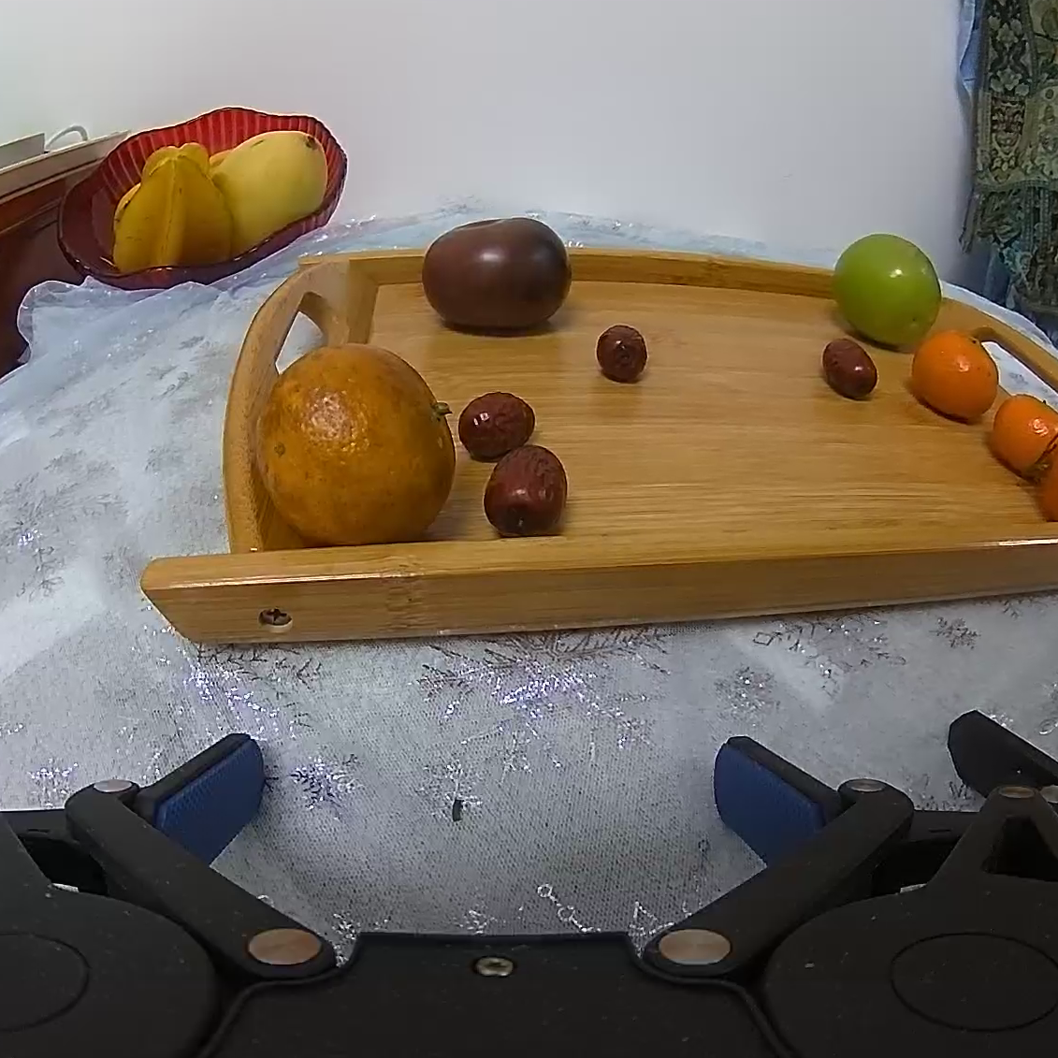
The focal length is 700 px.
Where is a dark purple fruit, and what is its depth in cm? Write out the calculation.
Position in the image: (525, 490)
Endpoints: (485, 490), (566, 490)
Span in the image = 566 − 485 = 81 px
Actual span ≈ 2.1 cm
Distance from the camera = focal length × actual span / span in the image = 700 × 2.1 / 81 = 18.1 cm
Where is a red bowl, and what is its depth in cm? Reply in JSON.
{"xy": [88, 207], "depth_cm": 40.8}
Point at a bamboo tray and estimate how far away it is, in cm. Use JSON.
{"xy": [728, 485], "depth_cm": 21.2}
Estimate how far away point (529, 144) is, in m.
0.60
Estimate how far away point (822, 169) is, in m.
0.61
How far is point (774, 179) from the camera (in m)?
0.62
